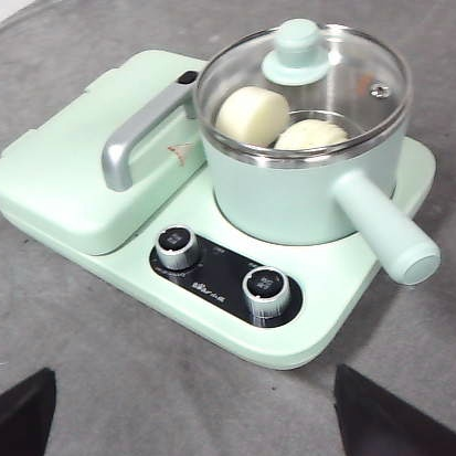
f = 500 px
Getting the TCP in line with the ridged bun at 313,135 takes 0.09 meters right and 0.03 meters up.
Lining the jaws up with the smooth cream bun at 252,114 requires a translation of 0.05 meters right and 0.04 meters up.
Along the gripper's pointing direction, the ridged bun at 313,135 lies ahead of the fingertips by 0.28 meters.
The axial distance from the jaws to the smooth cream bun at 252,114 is 0.31 meters.
